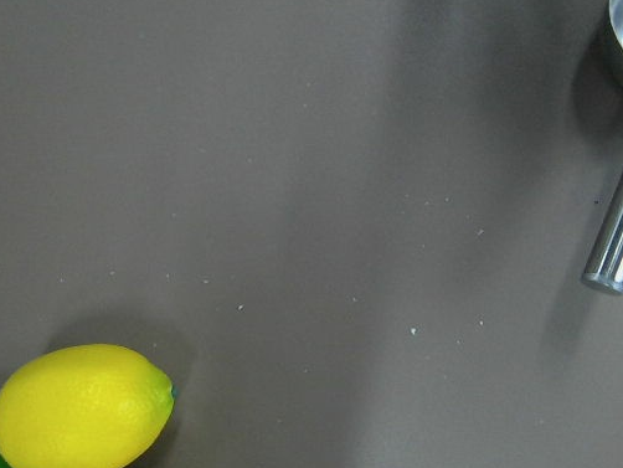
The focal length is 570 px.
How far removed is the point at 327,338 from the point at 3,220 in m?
0.21

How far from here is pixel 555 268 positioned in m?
0.30

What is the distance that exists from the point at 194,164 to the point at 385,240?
0.391 ft

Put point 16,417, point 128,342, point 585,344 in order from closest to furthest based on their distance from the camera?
point 16,417, point 585,344, point 128,342

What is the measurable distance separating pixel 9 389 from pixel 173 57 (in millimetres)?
199

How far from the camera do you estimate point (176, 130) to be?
1.120 ft

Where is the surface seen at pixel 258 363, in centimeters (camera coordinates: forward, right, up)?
(32.8, -3.0, -7.3)

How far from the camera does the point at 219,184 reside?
0.34 metres

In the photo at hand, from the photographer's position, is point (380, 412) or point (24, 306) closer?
point (380, 412)

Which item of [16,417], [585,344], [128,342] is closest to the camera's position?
[16,417]

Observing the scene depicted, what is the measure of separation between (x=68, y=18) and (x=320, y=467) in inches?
11.91

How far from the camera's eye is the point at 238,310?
331 mm

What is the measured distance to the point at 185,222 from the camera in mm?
338

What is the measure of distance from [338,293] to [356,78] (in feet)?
0.40

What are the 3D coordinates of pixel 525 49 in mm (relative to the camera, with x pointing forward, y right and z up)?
(313, 119, 103)

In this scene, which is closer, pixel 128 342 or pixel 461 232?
pixel 461 232

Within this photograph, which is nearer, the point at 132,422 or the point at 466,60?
the point at 132,422

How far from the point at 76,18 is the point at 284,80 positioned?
0.13 meters

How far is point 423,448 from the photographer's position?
311 millimetres

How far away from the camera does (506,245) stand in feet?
1.02

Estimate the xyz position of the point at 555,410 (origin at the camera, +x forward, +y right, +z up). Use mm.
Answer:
(302, 132, -95)

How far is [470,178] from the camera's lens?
31.4cm

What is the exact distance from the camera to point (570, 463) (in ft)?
0.98
